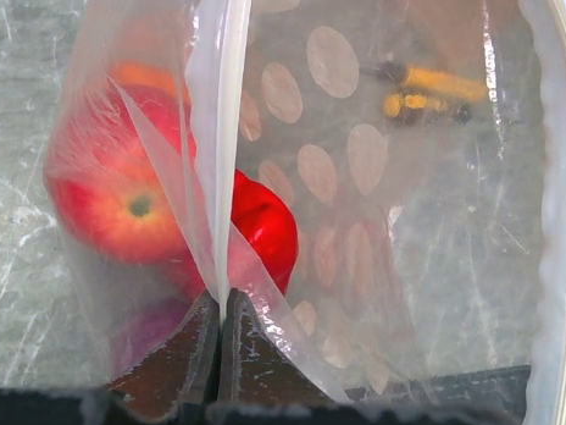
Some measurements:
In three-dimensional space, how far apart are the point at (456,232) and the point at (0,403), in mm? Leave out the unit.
438
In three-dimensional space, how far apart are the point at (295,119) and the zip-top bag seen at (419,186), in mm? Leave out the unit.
118
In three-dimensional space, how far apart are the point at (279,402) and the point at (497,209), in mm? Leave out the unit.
430
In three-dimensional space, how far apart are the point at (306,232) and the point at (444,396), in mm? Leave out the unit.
174
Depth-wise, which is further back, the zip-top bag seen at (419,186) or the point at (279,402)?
zip-top bag seen at (419,186)
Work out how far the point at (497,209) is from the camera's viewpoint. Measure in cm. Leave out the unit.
46.2
